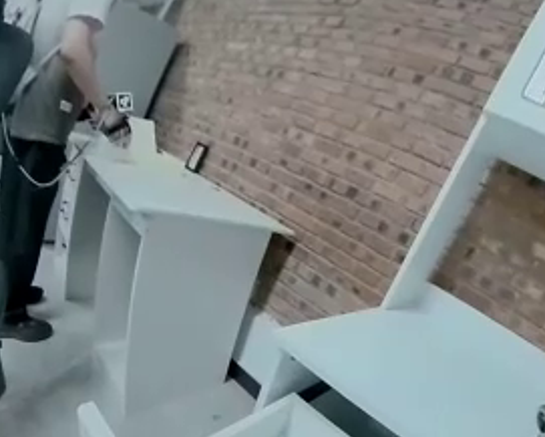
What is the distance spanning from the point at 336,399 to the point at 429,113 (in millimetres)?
949

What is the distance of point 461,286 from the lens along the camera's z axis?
78.5 cm

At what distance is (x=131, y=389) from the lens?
98.2cm

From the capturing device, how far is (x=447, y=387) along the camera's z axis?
370mm

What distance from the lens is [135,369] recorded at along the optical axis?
0.976 meters

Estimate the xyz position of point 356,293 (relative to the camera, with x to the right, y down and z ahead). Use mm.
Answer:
(288, 257, 1041)

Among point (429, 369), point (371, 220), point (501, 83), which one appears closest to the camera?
point (429, 369)

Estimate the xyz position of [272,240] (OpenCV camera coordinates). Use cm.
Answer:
(-0.1, 9.2, 135.3)

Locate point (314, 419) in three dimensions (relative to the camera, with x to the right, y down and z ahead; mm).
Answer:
(44, 303, 405)

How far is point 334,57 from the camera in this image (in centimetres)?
130.9

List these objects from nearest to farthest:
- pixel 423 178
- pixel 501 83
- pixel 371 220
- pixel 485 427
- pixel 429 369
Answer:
pixel 485 427
pixel 429 369
pixel 501 83
pixel 423 178
pixel 371 220

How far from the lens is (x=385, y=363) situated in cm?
39.9

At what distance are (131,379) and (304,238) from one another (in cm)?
79.6

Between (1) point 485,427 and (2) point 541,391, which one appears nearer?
(1) point 485,427

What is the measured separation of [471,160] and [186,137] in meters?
1.673

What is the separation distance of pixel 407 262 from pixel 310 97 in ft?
3.117

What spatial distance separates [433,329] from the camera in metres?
0.636

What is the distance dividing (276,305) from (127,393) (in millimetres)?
653

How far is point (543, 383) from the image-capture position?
49.3cm

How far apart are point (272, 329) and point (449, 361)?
85.7 centimetres

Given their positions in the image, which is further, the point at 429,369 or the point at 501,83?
the point at 501,83

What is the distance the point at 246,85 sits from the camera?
166.5 centimetres

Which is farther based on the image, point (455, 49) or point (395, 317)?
point (455, 49)
